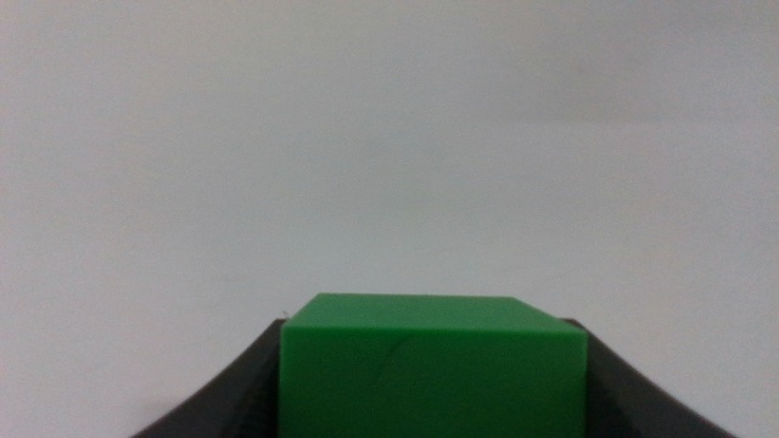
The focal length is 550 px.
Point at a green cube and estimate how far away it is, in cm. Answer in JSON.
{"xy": [409, 365], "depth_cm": 9.7}
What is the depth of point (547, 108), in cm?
30.9
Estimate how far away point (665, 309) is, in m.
0.298
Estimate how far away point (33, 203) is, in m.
0.282
